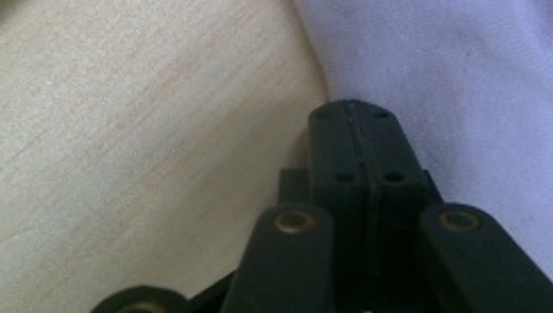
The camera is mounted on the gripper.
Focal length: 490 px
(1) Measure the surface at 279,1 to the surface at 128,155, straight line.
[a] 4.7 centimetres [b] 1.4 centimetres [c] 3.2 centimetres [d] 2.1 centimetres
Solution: [a]
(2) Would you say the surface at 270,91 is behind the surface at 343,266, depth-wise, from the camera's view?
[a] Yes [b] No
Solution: [a]
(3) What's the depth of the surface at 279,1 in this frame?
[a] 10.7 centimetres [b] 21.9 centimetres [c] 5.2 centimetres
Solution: [a]
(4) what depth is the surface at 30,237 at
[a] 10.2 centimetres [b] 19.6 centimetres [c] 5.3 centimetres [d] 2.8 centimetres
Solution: [a]
